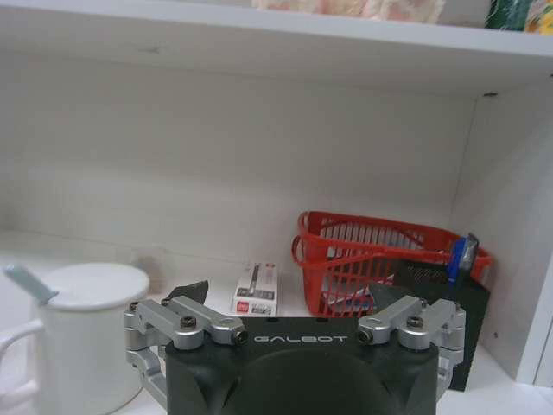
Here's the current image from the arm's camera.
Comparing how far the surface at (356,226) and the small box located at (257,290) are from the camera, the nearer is the small box located at (257,290).
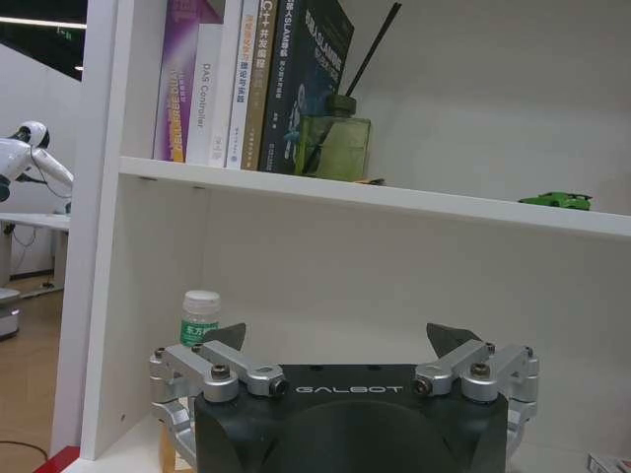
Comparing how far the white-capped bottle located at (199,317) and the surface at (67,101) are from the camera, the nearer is the white-capped bottle located at (199,317).
